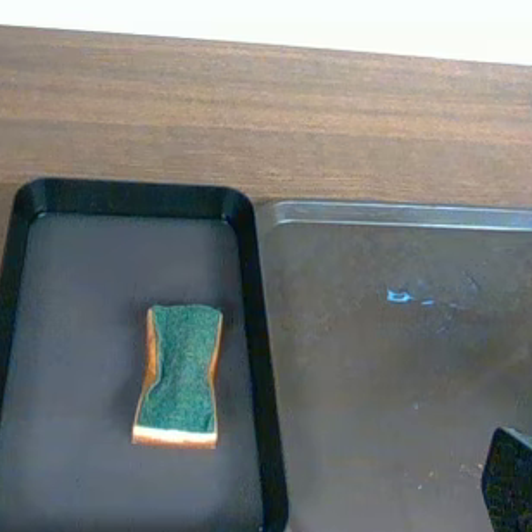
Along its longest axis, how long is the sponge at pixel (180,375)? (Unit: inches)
approx. 4 in

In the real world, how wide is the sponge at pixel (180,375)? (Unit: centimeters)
approx. 5 cm

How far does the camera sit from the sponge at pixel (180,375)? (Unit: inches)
approx. 15 in

